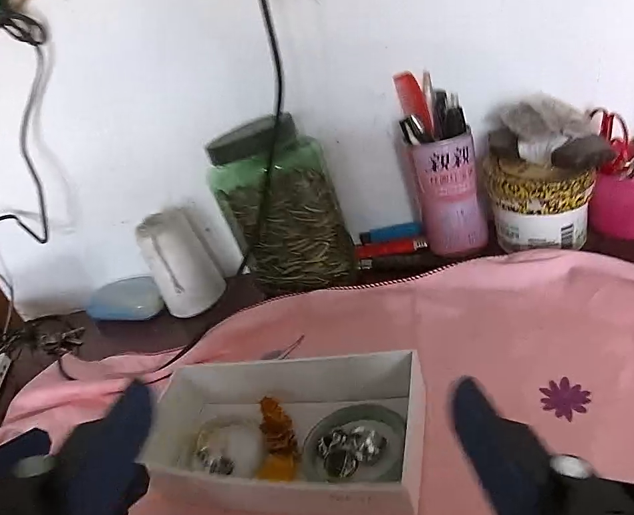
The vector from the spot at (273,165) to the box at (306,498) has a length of 25.1 centimetres.
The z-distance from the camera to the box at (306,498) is 19.0 centimetres.
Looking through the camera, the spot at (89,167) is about 44.7 centimetres away.
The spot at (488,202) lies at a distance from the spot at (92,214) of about 47.4 centimetres.
